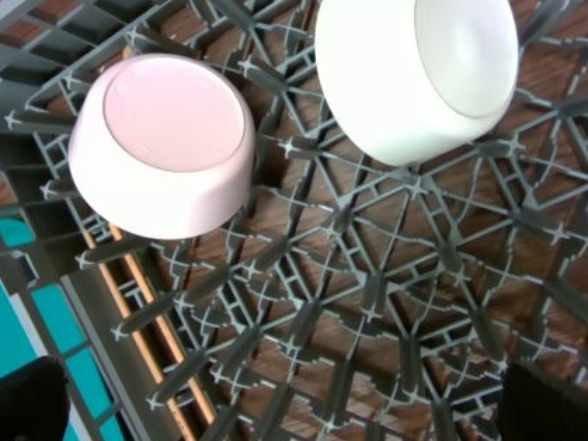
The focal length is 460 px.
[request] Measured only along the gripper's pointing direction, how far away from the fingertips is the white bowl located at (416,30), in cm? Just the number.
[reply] 15.0
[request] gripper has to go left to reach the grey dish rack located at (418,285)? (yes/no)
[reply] No.
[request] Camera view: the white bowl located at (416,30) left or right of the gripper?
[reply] right
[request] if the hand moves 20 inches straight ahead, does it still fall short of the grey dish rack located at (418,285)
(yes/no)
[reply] No.
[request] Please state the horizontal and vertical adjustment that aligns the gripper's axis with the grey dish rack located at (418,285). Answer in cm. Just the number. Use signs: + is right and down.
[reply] (9.7, 11.2)
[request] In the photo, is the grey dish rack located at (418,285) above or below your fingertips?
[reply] Above.
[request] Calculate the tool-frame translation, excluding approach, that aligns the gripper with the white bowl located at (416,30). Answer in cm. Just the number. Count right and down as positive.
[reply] (5.9, -6.2)
